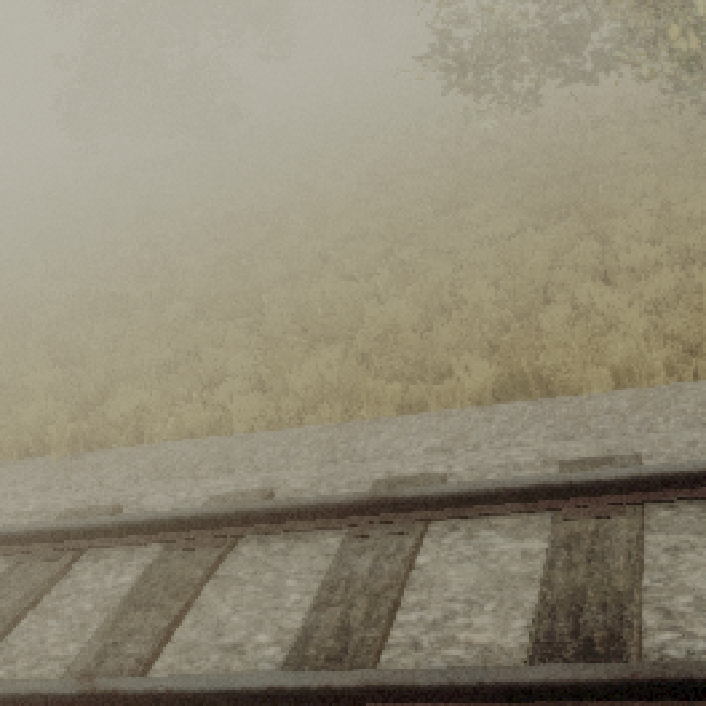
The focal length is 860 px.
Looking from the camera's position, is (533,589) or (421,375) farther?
(421,375)

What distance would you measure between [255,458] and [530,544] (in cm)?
321

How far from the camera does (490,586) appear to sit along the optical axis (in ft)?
17.2

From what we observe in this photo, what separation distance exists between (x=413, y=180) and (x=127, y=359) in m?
7.89

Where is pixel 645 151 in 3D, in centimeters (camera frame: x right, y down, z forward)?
(531, -365, 1470)

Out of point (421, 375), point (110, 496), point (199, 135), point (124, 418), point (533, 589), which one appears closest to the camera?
point (533, 589)

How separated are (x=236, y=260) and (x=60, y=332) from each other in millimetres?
3076

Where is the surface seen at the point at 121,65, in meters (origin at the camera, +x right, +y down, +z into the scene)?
(-8.42, -10.56, 30.66)

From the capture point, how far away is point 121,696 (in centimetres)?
515

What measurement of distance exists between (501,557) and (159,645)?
2100 mm

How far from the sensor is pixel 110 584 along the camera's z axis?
6.60 metres

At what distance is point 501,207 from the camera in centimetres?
1439

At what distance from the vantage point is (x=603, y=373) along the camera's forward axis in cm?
748

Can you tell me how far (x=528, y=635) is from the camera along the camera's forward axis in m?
4.82

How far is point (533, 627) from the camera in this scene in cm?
477

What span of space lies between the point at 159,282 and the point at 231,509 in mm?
10073

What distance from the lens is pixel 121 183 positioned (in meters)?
31.4

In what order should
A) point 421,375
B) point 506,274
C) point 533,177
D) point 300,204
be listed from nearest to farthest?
point 421,375 < point 506,274 < point 533,177 < point 300,204

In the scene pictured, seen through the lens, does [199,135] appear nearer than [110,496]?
No

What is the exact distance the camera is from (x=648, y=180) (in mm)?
12656

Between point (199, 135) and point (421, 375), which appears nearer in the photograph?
point (421, 375)

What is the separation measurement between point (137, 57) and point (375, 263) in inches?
827

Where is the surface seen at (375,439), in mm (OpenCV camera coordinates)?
(220, 675, 7640)
